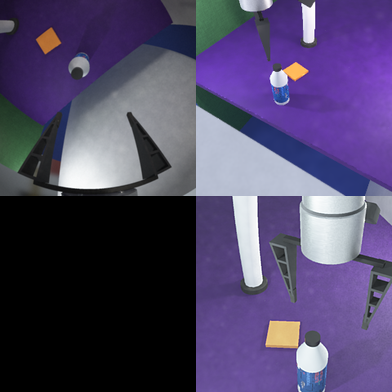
The camera is separated from the tile @ (x=48, y=40) by 27.6 cm.
The camera is separated from point (x=104, y=132) by 48.9 cm.
The camera is separated from the bottle @ (x=79, y=64) by 22.4 cm.
The camera is separated from point (x=57, y=17) by 23.1 cm.
The camera is separated from point (x=154, y=20) by 25.4 cm.
